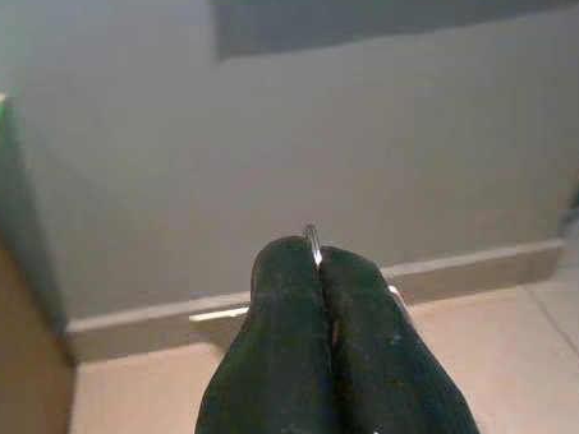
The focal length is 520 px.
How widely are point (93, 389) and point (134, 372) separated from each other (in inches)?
2.71

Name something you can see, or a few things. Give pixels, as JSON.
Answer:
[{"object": "thin silver key ring", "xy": [312, 234]}]

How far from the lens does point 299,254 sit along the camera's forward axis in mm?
87

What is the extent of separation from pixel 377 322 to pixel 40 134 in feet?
2.140

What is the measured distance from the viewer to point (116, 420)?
79.6 cm

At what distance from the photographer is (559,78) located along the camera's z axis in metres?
0.785

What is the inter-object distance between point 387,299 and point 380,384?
1.7 centimetres

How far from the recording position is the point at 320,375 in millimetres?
61

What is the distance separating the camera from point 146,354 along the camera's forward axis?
874 mm

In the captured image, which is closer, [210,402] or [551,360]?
[210,402]

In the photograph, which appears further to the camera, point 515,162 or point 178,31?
point 515,162

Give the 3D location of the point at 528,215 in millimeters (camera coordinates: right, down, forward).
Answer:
(429, -3, 942)

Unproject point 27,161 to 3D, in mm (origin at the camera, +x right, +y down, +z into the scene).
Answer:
(-329, -70, 644)

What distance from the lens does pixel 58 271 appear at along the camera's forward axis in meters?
0.779

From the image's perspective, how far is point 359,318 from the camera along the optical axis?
0.222ft

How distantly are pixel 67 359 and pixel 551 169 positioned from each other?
86.5 centimetres

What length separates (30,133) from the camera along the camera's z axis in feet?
2.039

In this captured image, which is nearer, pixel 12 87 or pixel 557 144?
pixel 12 87
